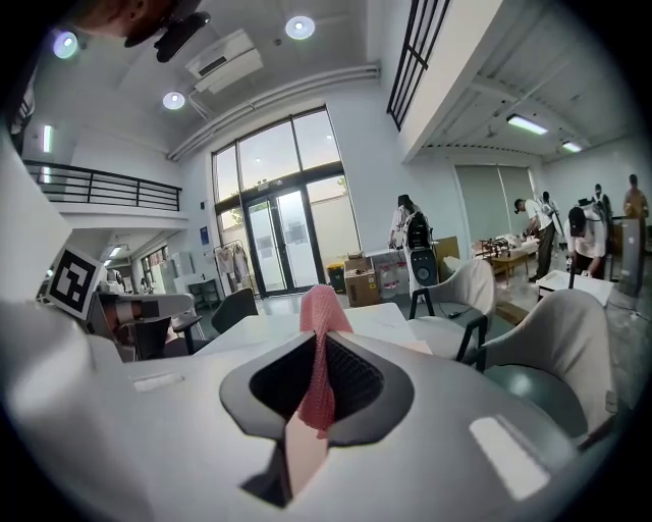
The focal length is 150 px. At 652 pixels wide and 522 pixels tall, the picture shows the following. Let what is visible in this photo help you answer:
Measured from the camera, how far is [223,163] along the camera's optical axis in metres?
3.339

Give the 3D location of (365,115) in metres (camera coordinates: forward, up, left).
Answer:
(2.434, 2.854, -0.851)

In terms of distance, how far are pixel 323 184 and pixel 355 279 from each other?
2.084 m

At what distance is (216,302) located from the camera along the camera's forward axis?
3.473m

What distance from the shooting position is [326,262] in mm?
3214

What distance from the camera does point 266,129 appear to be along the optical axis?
3.072m

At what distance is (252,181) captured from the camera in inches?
128.80

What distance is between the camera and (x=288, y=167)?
10.171 feet

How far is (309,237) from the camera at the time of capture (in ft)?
10.527

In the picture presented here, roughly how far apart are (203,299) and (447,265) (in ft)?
18.019

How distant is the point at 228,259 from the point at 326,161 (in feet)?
9.985

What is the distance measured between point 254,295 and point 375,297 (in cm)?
275.5

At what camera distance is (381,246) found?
2704mm

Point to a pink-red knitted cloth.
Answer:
(322, 322)

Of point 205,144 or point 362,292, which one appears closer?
point 362,292

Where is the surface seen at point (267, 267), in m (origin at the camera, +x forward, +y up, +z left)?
(3.433, -0.254, 1.280)

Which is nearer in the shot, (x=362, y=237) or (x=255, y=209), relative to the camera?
(x=362, y=237)
